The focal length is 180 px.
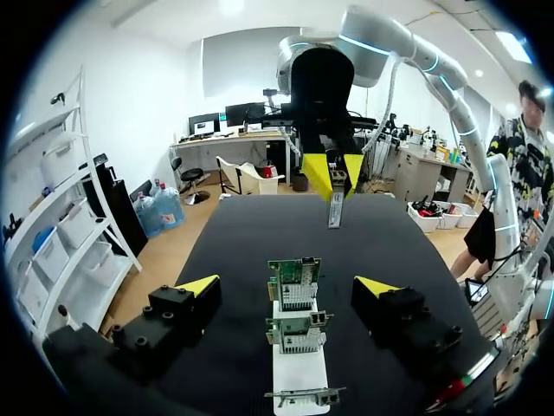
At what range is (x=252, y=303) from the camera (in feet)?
1.03

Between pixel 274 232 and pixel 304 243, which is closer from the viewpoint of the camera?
pixel 304 243

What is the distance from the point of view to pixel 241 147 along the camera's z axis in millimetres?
2790

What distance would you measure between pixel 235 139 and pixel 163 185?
106.8 centimetres

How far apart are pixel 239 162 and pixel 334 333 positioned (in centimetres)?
299.3

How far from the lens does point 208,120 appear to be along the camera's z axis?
8.243ft

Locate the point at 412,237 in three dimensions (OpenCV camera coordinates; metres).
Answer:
(0.381, 0.075, 0.448)

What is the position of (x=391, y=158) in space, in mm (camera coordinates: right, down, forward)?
(1451, -736, 2117)

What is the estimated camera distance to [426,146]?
2.11m

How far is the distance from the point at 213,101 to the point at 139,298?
2.91 m

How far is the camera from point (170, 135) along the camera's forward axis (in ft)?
7.04

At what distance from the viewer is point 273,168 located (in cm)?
238.8

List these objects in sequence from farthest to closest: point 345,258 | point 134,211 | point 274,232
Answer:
point 134,211 → point 274,232 → point 345,258

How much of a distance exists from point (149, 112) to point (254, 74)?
1654mm

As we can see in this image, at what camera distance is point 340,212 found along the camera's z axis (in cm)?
16.4

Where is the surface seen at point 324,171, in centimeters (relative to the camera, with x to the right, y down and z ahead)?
(3.2, -3.4, 14.7)

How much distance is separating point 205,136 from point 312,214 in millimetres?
2507

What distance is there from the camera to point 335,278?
0.36 meters

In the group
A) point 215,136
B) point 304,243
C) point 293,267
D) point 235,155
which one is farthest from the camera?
point 235,155

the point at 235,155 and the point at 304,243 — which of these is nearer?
the point at 304,243

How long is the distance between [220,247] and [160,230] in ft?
5.57

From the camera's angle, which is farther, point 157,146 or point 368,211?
point 157,146

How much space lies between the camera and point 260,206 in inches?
24.02
